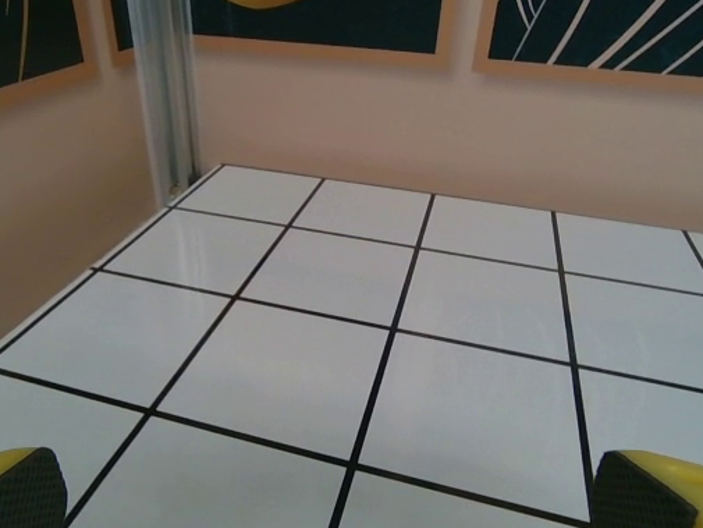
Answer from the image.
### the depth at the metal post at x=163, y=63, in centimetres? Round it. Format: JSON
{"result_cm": 47}

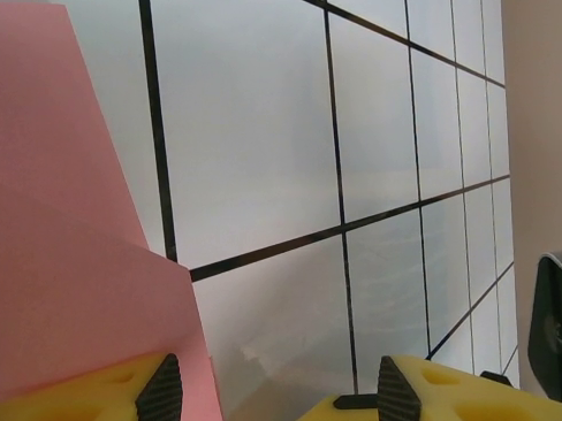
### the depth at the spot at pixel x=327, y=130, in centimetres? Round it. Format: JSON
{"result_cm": 20}

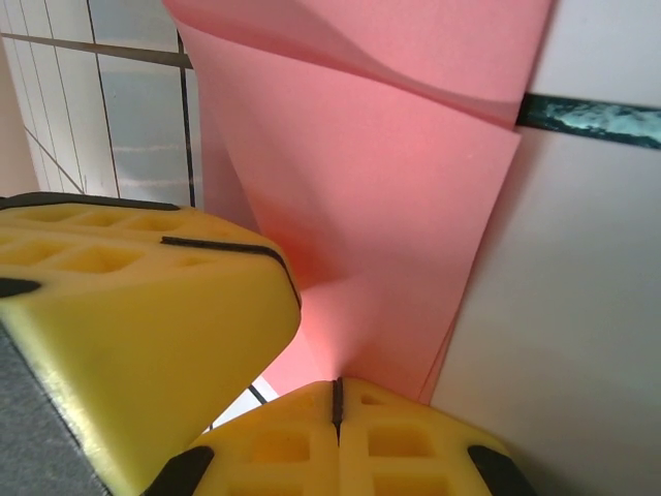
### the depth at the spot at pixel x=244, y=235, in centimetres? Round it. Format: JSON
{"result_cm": 8}

